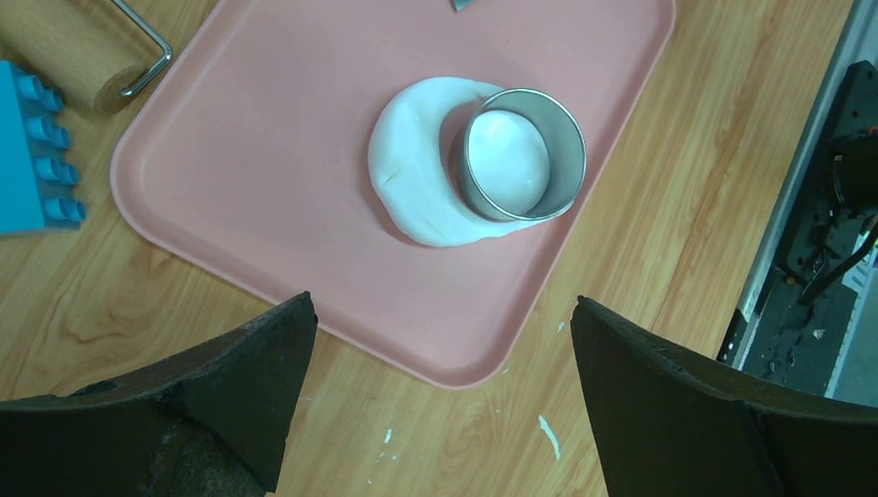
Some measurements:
> If the white dough at <431, 214> is nudged a bit to the right in the camera view, does the horizontal gap between it and the wooden roller at <50, 31> shrink?
No
> Is the wooden roller at <50, 31>'s pixel x-coordinate greater than half the image width?
No
